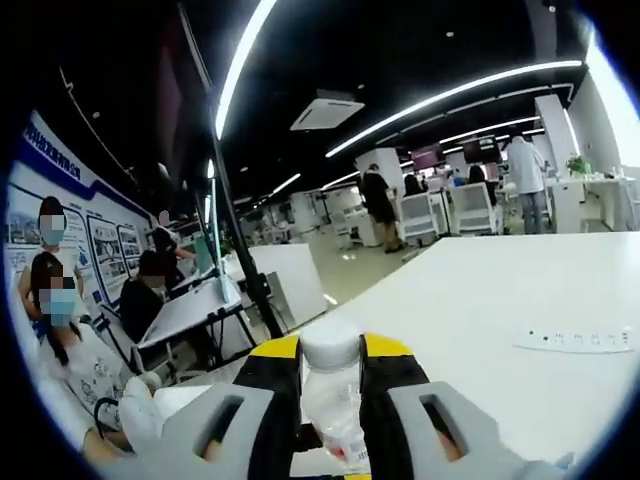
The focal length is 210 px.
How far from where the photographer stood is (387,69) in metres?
2.153

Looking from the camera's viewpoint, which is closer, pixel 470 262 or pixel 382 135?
pixel 470 262

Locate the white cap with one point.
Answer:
(330, 345)

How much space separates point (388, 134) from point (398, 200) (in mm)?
3082

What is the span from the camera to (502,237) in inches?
24.45

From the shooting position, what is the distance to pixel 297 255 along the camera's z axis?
6.495 ft

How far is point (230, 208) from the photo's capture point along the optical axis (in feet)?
1.605

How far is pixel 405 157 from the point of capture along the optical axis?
4.956 m

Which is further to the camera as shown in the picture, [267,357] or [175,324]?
[175,324]

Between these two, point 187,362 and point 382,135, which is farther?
point 382,135

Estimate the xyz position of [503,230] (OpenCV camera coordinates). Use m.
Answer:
(2.267, -0.194, 2.046)

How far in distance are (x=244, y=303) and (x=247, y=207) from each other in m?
4.688

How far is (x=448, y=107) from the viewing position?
344.1 cm

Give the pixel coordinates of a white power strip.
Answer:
(578, 338)

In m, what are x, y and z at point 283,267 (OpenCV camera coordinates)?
(-0.406, 0.200, 1.895)

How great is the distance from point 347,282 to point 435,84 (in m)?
3.670

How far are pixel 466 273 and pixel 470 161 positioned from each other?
286.5 cm

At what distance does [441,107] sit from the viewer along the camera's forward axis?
11.383 ft

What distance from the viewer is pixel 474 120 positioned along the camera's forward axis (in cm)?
355.9
